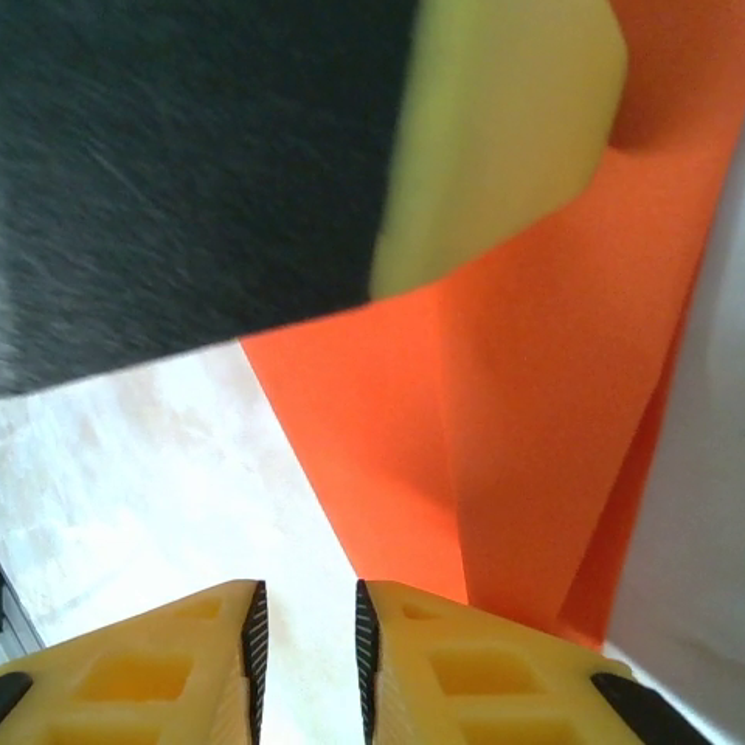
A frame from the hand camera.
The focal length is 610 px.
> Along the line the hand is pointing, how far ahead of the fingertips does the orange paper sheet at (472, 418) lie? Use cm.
1.9 centimeters.
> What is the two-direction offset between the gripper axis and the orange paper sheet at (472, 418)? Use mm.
Right by 26 millimeters and up by 23 millimeters.
